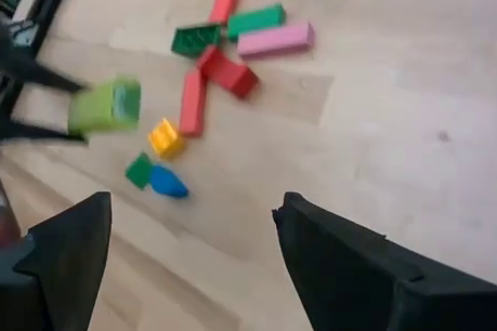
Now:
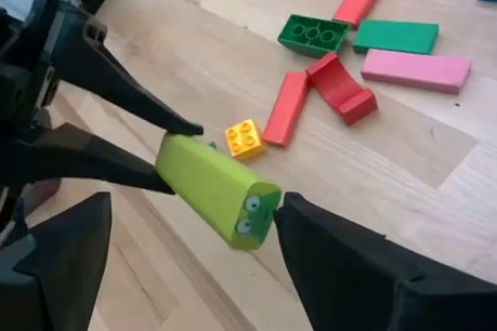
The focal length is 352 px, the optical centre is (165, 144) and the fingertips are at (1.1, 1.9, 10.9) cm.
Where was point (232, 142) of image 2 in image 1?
[155, 143]
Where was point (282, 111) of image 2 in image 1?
[188, 105]
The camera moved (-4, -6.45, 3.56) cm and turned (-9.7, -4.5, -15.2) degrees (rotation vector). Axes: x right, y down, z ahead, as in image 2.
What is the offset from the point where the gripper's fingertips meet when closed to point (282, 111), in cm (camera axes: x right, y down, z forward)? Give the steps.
In image 1: (188, 105)
Lens distortion: small
Without the rotation = (188, 105) rotated by (9.7, 4.5, 15.2) degrees = (235, 55)
Disparity in y = 55 - 111 = -56 px
Pixels from centre = 55 - 144 = -89 px
Depth = (focal length * move down - pixels from centre * move ahead) / disparity = (352 * (-6.45) - (-89) * 3.56) / (-56) = (-2270.4 - (-316.84)) / (-56) = -1953.56 / (-56) = 34.9 cm
Right of the camera = (x - centre x) * depth / focal length = (282 - 165) * 34.9 / 352 = 11.6 cm
Down from the camera = (y - centre y) * depth / focal length = (111 - 144) * 34.9 / 352 = -3.3 cm
From the fingertips = (right, down, depth) - fingertips = (11.6, -3.3, 34.9) - (1.1, 1.9, 10.9) = (10.5, -5.2, 24.0) cm
Would closing now pinch that exact spot? no
